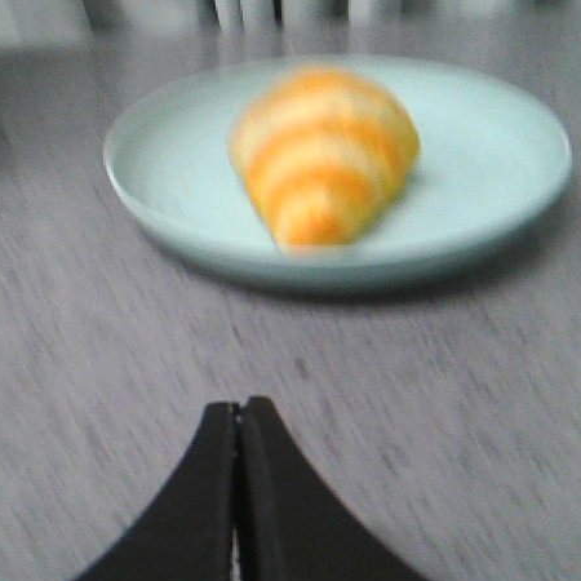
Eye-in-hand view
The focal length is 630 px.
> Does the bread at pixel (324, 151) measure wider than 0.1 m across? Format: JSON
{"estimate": false}
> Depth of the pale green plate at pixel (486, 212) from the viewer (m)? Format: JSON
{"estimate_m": 0.270}
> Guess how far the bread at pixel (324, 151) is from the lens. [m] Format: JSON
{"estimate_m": 0.252}
